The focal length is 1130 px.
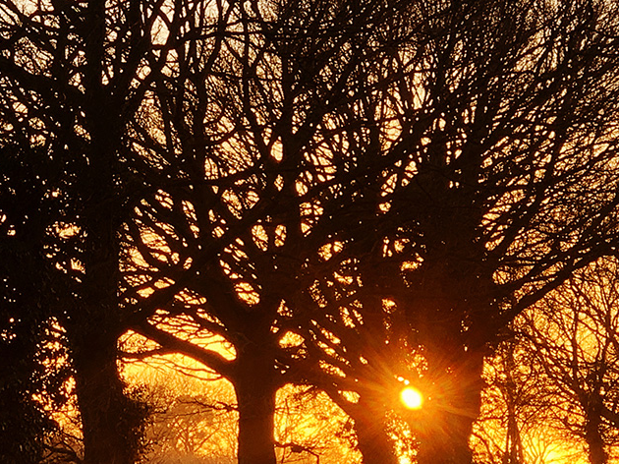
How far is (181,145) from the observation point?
17.5 meters

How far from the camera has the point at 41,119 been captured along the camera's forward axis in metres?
15.9

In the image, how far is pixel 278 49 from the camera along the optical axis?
15.2 meters

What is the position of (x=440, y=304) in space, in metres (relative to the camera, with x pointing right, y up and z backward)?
(2.83, -1.57, -24.63)

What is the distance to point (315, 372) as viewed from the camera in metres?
22.6

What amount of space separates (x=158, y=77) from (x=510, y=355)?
2038 cm

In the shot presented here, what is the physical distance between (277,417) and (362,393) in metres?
5.69

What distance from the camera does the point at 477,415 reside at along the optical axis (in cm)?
2657

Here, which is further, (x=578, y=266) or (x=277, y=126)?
(x=578, y=266)

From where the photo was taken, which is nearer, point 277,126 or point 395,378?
point 277,126

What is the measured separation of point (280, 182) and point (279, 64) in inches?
79.5

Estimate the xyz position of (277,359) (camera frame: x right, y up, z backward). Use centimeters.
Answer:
(-63, -251, -2224)

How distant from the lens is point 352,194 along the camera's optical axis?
1781 cm

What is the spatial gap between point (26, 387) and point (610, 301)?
1060 inches

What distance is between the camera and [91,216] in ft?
50.8

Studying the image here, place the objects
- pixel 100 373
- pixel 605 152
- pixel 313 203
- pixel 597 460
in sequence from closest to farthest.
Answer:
pixel 100 373 < pixel 313 203 < pixel 605 152 < pixel 597 460

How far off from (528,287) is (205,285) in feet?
32.5

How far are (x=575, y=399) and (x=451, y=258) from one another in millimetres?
18833

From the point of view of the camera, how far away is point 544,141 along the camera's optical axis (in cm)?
2152

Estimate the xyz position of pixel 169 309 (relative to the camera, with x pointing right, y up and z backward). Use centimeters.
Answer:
(-255, -141, -2051)

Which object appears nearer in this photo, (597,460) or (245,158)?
(245,158)

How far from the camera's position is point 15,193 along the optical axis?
14.5 meters

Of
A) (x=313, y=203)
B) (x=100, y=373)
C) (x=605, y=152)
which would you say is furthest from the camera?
(x=605, y=152)
